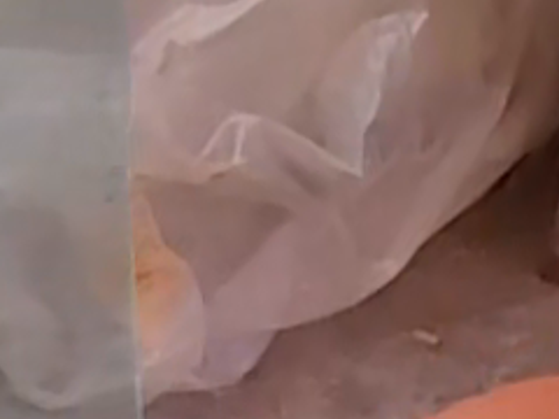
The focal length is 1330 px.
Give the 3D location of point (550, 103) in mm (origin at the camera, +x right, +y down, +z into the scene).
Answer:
(234, -91, 1138)

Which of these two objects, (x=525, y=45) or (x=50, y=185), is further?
(x=525, y=45)

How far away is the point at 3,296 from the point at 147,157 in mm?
148

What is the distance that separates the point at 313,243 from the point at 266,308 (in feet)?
0.199

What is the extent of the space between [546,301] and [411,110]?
211 mm

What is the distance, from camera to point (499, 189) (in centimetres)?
112.0

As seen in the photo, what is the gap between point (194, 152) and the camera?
98.4 centimetres

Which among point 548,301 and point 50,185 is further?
point 548,301

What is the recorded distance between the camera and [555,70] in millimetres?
1134

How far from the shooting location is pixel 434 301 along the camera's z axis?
3.542ft

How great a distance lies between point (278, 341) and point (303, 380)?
3.6 centimetres

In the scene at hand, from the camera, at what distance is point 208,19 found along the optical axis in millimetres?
1000

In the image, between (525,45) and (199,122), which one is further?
(525,45)

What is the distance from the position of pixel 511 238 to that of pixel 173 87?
32.5 centimetres

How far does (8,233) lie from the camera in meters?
0.923

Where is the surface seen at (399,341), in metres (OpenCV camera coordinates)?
(0.094, 0.103, 1.042)

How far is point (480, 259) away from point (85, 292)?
0.352 meters

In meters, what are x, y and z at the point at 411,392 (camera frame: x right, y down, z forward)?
(0.098, 0.136, 0.994)

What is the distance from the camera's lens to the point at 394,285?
1.064m

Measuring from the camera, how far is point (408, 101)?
1006 mm

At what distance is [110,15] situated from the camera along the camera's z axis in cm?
98.8
